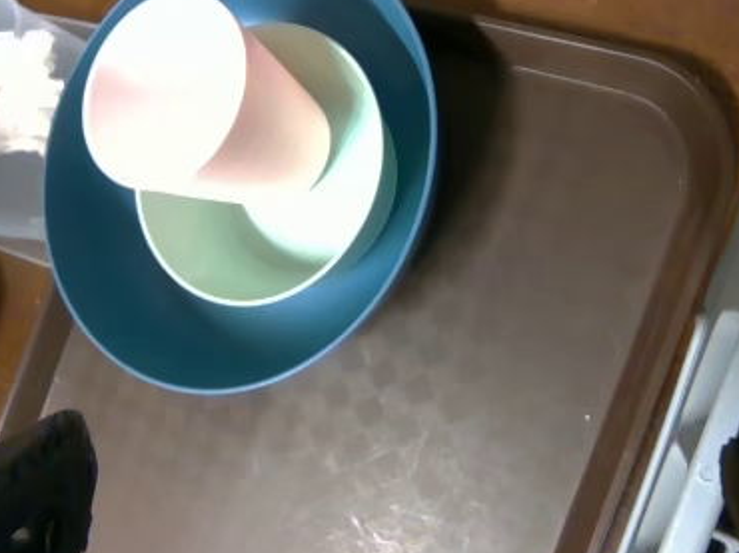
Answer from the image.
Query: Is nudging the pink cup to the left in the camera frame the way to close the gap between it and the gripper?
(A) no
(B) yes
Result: A
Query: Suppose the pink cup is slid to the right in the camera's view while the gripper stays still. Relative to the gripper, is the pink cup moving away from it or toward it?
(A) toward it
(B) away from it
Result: A
